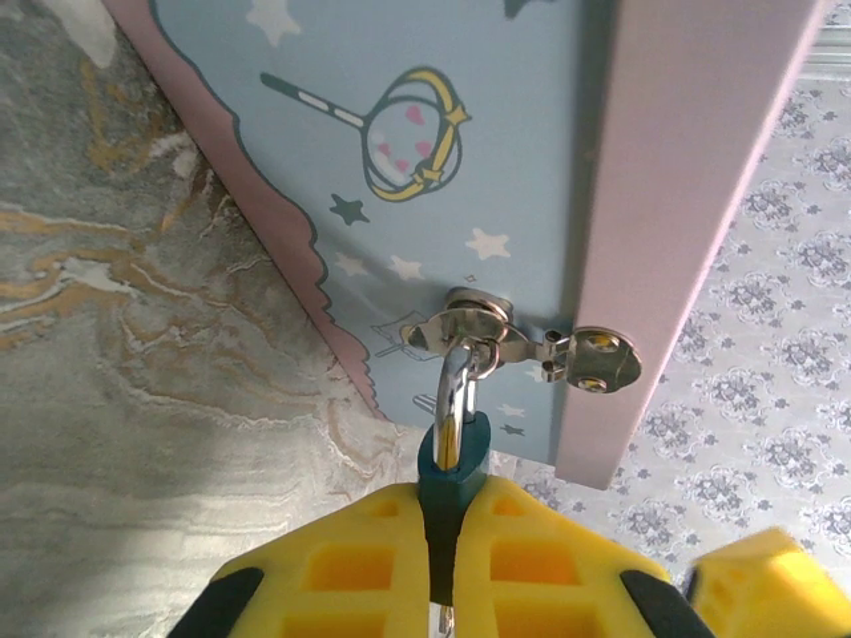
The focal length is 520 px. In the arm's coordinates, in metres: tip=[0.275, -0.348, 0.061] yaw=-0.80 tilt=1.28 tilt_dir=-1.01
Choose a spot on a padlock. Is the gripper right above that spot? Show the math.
Padlock: at (451, 472)
Where the gripper would land: (227, 453)
Offset right in the picture ~ -0.002 m
Offset up in the picture ~ 0.016 m, ignoring height (the point only appears below the landing spot because of the viewpoint)
Picture right, in the arm's axes = (cos(yaw), sin(yaw)) = (cos(-0.80), sin(-0.80)) = (0.697, -0.717)
Picture up, in the arm's axes = (-sin(yaw), cos(yaw)) = (0.717, 0.697)
Move = offset right * picture right + offset up * picture up = -0.002 * (0.697, -0.717) + 0.016 * (0.717, 0.697) = (0.010, 0.013) m
Target = tip + move = (0.275, -0.348) + (0.010, 0.013) = (0.285, -0.335) m
Distance to move = sqrt(0.010**2 + 0.013**2) = 0.016 m
Lined up (within 0.02 m)? 0.016 < 0.02, so yes
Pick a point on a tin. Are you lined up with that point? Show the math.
Tin: at (438, 172)
Where the gripper would land: (227, 453)
Offset right in the picture ~ 0.012 m
Offset up in the picture ~ 0.058 m
Picture right, in the arm's axes = (cos(yaw), sin(yaw)) = (cos(-0.80), sin(-0.80)) = (0.697, -0.717)
Picture up, in the arm's axes = (-sin(yaw), cos(yaw)) = (0.717, 0.697)
Move = offset right * picture right + offset up * picture up = 0.012 * (0.697, -0.717) + 0.058 * (0.717, 0.697) = (0.050, 0.032) m
Target = tip + move = (0.275, -0.348) + (0.050, 0.032) = (0.325, -0.316) m
Distance to move = sqrt(0.050**2 + 0.032**2) = 0.059 m
Lined up (within 0.02 m)? 0.059 >= 0.02, so no
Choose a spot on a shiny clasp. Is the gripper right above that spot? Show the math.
Shiny clasp: at (591, 359)
Where the gripper would land: (227, 453)
Offset right in the picture ~ 0.022 m
Offset up in the picture ~ 0.024 m
Picture right, in the arm's axes = (cos(yaw), sin(yaw)) = (cos(-0.80), sin(-0.80)) = (0.697, -0.717)
Picture up, in the arm's axes = (-sin(yaw), cos(yaw)) = (0.717, 0.697)
Move = offset right * picture right + offset up * picture up = 0.022 * (0.697, -0.717) + 0.024 * (0.717, 0.697) = (0.033, 0.001) m
Target = tip + move = (0.275, -0.348) + (0.033, 0.001) = (0.308, -0.347) m
Distance to move = sqrt(0.033**2 + 0.001**2) = 0.033 m
Lined up (within 0.02 m)? 0.033 >= 0.02, so no
